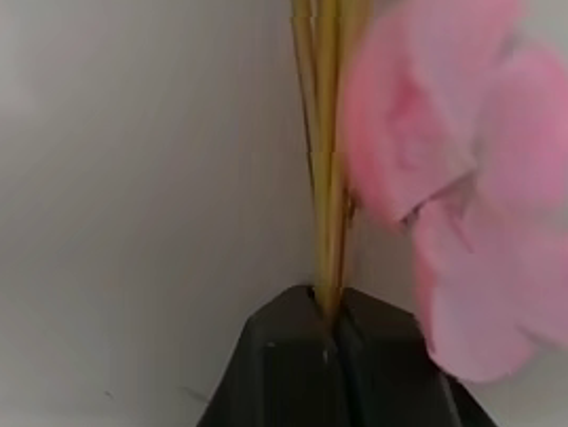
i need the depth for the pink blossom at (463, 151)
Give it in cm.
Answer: 8.1 centimeters
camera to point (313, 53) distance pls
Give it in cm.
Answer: 9.3 centimeters
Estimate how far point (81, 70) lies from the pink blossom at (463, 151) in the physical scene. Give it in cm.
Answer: 4.3 centimeters
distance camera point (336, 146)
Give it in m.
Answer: 0.084 meters
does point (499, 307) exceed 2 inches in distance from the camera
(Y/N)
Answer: Y
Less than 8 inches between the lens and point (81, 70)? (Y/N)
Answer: Y
